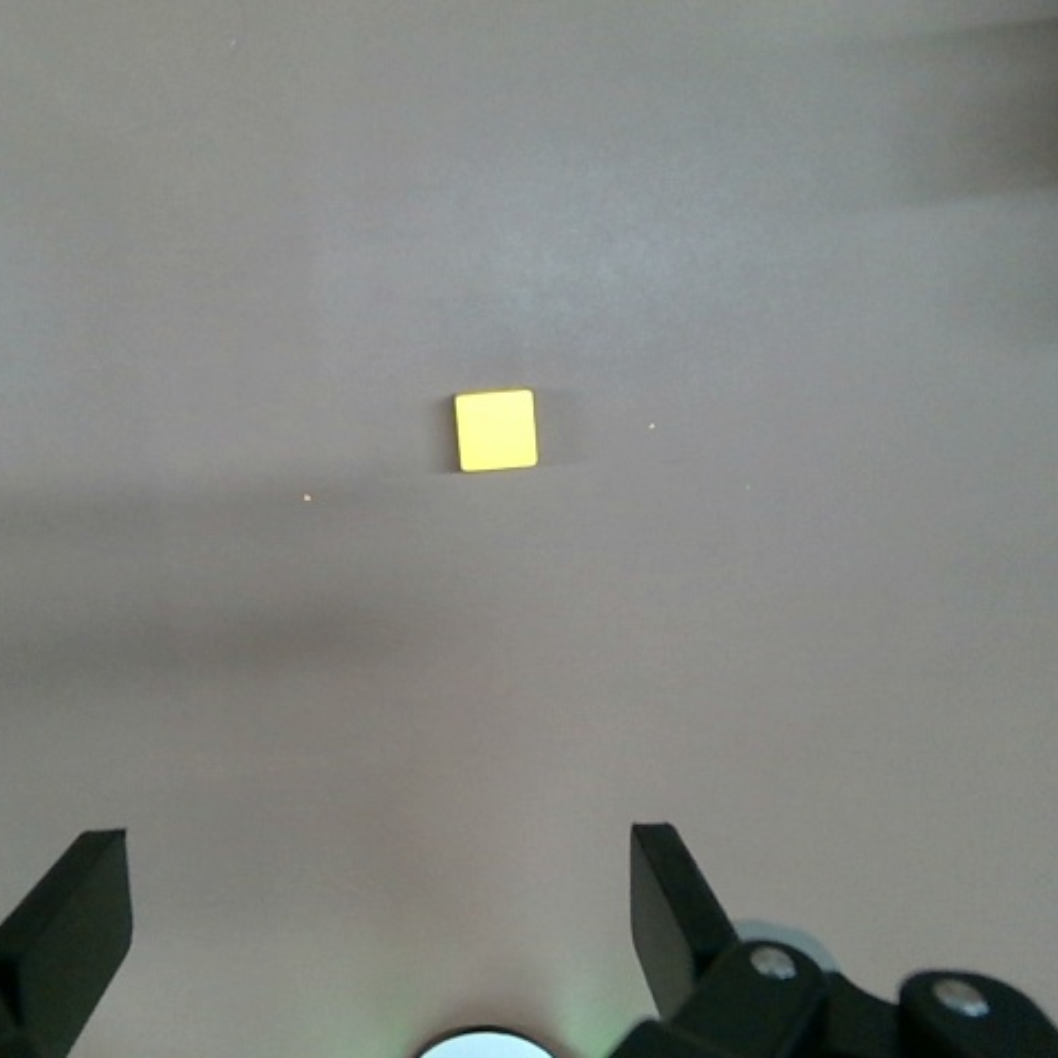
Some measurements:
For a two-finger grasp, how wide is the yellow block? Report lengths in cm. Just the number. 5
